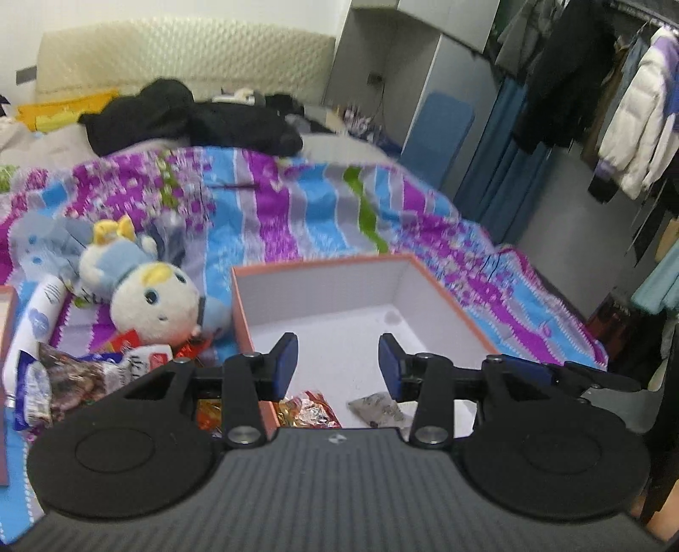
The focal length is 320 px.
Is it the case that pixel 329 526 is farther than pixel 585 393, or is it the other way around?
pixel 585 393

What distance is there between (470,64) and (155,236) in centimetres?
208.8

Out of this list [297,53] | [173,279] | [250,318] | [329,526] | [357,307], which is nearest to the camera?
[329,526]

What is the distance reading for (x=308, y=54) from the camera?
1.627m

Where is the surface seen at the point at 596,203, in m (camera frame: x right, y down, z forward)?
(1.679, -0.410, 1.522)

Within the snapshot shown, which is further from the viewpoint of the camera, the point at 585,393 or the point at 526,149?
the point at 526,149

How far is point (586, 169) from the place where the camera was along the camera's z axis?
1539 millimetres

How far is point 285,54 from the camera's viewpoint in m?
1.567

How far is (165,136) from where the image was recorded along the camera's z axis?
693mm

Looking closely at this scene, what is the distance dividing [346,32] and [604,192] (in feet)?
5.884

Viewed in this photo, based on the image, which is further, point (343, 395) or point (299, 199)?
point (299, 199)

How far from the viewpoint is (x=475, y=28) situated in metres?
1.425

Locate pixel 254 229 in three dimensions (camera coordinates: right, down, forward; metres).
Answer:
(-0.181, -0.081, 0.665)

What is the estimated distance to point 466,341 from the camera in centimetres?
44.0

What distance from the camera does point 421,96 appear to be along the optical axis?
1.683 m

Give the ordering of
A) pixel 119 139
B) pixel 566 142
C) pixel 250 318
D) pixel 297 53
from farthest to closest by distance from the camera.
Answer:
pixel 297 53 > pixel 566 142 > pixel 119 139 > pixel 250 318

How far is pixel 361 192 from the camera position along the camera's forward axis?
80.1 centimetres

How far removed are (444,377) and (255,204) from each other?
0.643 meters

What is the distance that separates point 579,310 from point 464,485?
2.374 meters

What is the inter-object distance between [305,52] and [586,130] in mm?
1704

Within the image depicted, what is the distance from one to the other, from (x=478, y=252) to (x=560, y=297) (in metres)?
1.627

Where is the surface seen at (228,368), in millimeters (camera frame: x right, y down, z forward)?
(-34, 32, 92)

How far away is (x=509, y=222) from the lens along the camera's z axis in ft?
7.020
